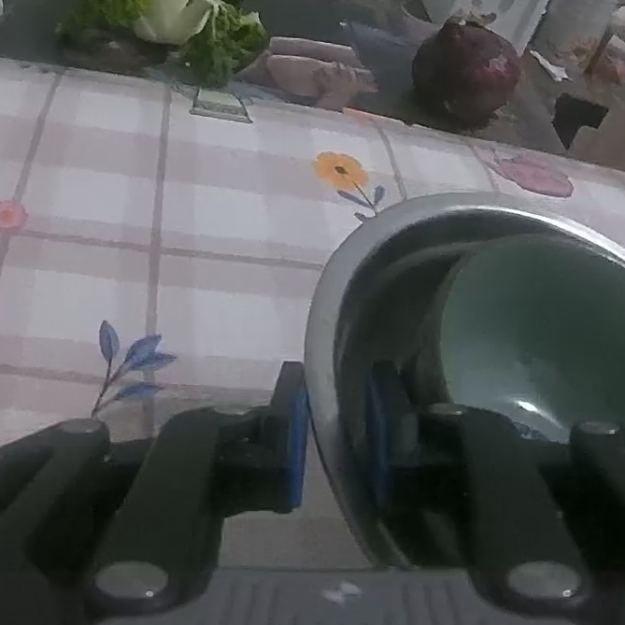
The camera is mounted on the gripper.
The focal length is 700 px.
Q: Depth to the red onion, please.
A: It's about 58.8 centimetres away.
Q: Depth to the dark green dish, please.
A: It's about 20.0 centimetres away.
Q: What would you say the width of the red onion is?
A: Around 8.8 centimetres across.
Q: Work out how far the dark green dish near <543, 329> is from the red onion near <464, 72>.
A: Looks like 42.1 centimetres.
